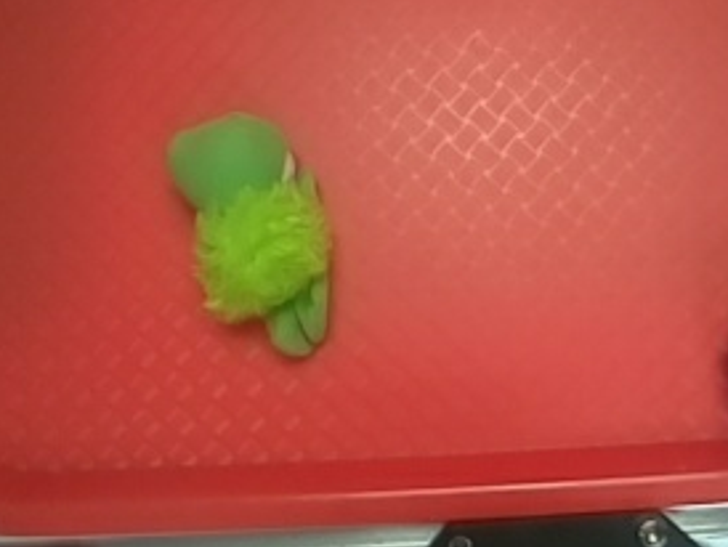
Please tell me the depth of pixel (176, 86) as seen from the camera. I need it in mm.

306 mm.

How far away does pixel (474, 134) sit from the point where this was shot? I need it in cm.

29.1 cm.

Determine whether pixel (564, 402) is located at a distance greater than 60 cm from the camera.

No.

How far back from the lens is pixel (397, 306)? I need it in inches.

11.4 in.

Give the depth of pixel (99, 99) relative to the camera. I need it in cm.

30.9 cm.

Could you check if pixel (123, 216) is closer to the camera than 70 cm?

Yes.

